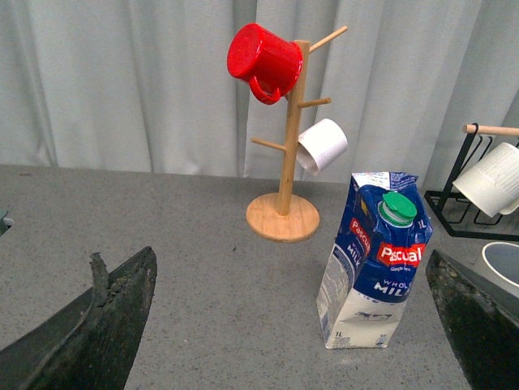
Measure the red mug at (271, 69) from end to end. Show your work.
Actual span ≈ 9.4 cm
Edges: (229, 48), (296, 81)
Span in pixels = √((296 - 229)² + (81 - 48)²) = 75 px
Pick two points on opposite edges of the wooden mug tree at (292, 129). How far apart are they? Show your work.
Actual span ≈ 29.5 cm
Edges: (276, 240), (305, 41)
Span in pixels = √((305 - 276)² + (240 - 41)²) = 201 px
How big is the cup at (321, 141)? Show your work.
Actual span ≈ 8.7 cm
Edges: (299, 162), (339, 127)
Span in pixels = √((339 - 299)² + (162 - 127)²) = 53 px
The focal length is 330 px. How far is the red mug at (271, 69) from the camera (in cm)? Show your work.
Depth = focal length × actual span / span in pixels = 330 × 9.4 / 75 = 41.4 cm
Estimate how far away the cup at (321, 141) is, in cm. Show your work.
Depth = focal length × actual span / span in pixels = 330 × 8.7 / 53 = 54.2 cm
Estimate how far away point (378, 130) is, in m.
0.645
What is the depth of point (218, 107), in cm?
61.6
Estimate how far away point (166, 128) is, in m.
0.653
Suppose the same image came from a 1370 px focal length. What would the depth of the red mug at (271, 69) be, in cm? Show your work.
Depth = focal length × actual span / span in pixels = 1370 × 9.4 / 75 = 171.7 cm
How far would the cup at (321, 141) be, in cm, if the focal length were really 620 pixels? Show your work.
Depth = focal length × actual span / span in pixels = 620 × 8.7 / 53 = 101.8 cm
